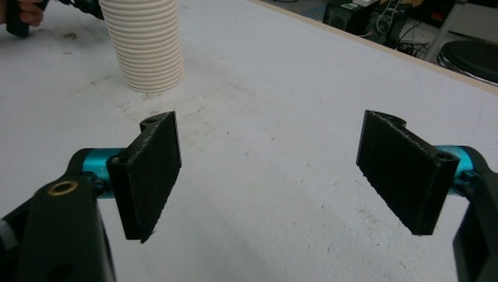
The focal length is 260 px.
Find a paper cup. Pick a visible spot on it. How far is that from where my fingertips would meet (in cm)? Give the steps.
Where the fingertips would meet: at (268, 160), depth ≈ 11.2 cm
Paper cup: at (140, 20), depth ≈ 23.6 cm
Forward = object depth - fingertip depth = 23.6 - 11.2 = 12.4 cm
Right of the fingertips ≈ -10.9 cm
Down from the fingertips ≈ -12.1 cm
Straight-line distance = √(forward² + right² + down²) = √(12.4² + (-10.9)² + (-12.1)²) = 20.5 cm
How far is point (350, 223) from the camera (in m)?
0.189
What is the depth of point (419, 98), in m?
0.309
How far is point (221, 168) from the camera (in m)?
0.219
